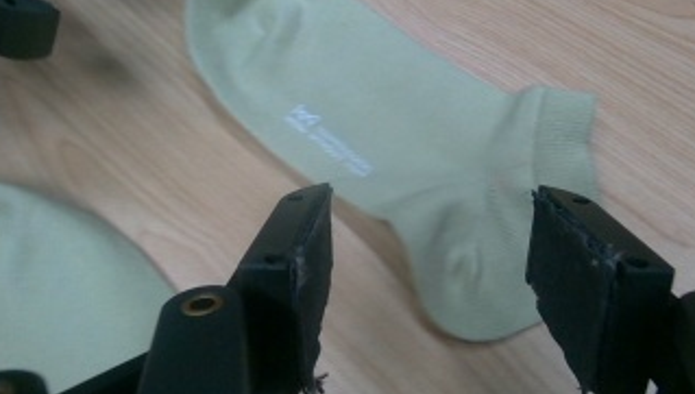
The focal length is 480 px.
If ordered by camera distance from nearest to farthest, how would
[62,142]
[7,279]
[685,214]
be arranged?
[685,214], [7,279], [62,142]

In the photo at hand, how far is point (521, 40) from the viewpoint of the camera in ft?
0.640

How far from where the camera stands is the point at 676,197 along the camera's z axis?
0.160m

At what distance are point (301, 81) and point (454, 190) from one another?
8.0cm

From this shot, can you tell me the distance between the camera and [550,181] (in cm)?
16.9

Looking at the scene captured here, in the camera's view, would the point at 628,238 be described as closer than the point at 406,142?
Yes

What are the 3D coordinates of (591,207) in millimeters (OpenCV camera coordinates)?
(47, 2, 87)

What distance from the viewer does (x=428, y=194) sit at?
6.85 inches

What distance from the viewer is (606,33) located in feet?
0.627

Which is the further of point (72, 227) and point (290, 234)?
point (72, 227)

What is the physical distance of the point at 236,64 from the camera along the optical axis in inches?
8.26

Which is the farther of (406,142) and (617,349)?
(406,142)

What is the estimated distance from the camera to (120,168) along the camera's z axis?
197 mm

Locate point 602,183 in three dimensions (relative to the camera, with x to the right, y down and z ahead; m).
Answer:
(0.093, -0.005, 0.166)

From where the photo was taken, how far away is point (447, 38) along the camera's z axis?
0.659 ft

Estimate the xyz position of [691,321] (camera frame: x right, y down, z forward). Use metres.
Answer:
(0.047, 0.017, 0.061)

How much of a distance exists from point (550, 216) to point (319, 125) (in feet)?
0.387

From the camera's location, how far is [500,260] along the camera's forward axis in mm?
161

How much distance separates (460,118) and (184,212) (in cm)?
11.3

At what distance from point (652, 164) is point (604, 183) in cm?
2.0

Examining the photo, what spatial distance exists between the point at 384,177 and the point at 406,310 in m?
0.050

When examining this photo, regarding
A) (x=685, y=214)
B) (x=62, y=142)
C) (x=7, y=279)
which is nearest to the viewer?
(x=685, y=214)

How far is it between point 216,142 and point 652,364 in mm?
167
